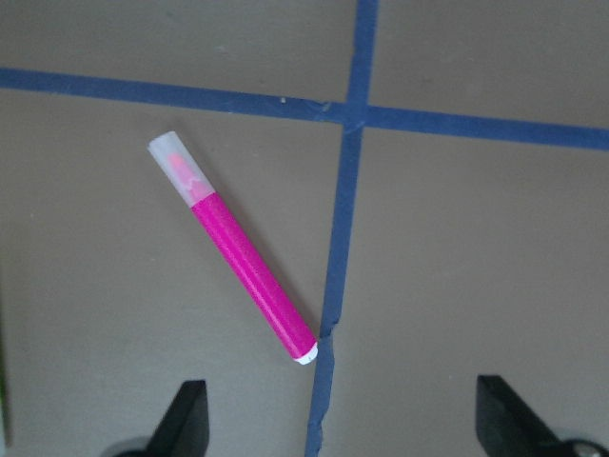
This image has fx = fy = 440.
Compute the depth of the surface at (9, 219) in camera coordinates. 23.3 centimetres.
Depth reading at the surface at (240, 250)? Roughly 22.1 centimetres from the viewpoint.
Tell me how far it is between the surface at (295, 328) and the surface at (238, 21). Close to 15.1 centimetres.
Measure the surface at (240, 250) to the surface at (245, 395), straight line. ~8.3 centimetres
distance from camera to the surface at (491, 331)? 22.7 centimetres or so.
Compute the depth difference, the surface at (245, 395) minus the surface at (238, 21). It's 3.6 centimetres farther away.
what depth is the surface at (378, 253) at 22.3 centimetres, roughly.
